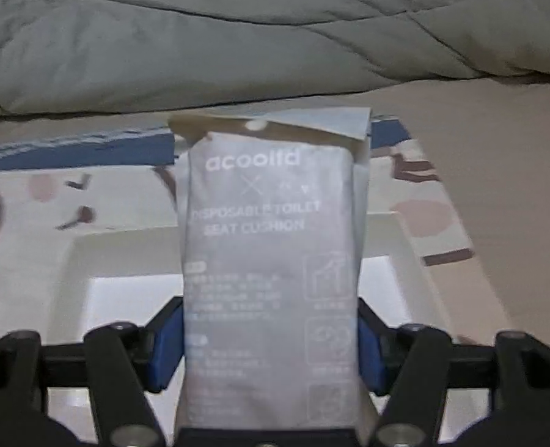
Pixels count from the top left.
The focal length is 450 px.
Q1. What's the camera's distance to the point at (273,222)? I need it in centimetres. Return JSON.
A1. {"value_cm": 12.3}

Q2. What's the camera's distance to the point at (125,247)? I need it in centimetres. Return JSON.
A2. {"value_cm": 36.2}

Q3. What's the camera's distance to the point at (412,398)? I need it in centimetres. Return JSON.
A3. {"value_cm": 6.8}

